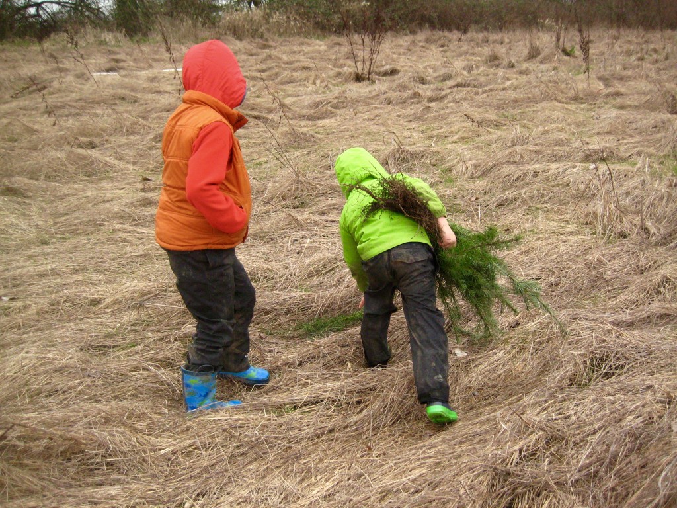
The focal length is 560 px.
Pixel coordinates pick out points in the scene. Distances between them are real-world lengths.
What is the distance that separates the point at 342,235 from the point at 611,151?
3967mm

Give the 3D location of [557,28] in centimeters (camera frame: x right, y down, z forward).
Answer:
(524, -541, 1353)

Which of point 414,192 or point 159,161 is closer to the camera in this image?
point 414,192

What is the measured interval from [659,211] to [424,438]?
113 inches

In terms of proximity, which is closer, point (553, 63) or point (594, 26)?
point (553, 63)

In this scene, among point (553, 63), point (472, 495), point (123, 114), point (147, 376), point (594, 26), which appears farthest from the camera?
point (594, 26)

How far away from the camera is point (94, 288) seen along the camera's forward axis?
3805 millimetres

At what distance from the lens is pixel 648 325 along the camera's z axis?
297 centimetres

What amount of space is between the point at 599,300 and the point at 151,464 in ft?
8.45

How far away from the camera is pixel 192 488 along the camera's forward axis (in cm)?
216

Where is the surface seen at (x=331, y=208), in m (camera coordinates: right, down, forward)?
(-0.06, -0.40, 5.04)

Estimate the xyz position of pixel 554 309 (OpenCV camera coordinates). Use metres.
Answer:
(1.22, 0.31, 3.19)

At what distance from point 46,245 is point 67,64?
8.66 m

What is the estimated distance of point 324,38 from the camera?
15.2 metres

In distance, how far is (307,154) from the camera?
21.1 feet

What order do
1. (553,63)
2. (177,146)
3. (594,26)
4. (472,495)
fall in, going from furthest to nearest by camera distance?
(594,26) > (553,63) > (177,146) > (472,495)

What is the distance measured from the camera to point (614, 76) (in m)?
9.47

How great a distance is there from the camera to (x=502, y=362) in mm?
2777

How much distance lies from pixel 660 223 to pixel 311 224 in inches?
103

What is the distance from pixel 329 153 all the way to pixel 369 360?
371cm

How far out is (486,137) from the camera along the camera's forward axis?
21.2 ft

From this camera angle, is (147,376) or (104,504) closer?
(104,504)

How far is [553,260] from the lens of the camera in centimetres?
376
